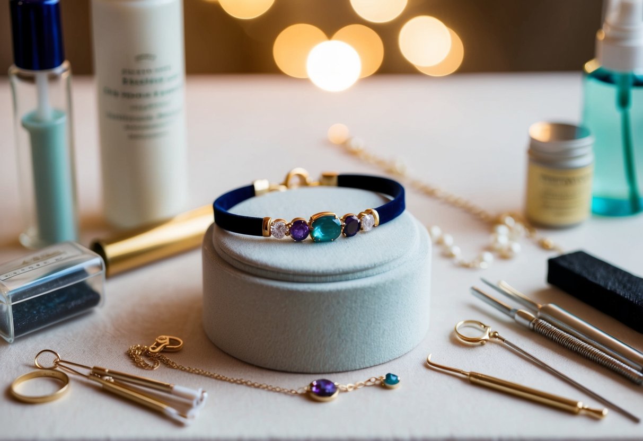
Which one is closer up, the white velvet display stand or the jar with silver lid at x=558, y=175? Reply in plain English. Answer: The white velvet display stand, it seems.
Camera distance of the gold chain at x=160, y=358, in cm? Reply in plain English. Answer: Somewhere near 40.2 cm.
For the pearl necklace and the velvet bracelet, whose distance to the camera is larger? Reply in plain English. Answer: Looks like the pearl necklace.
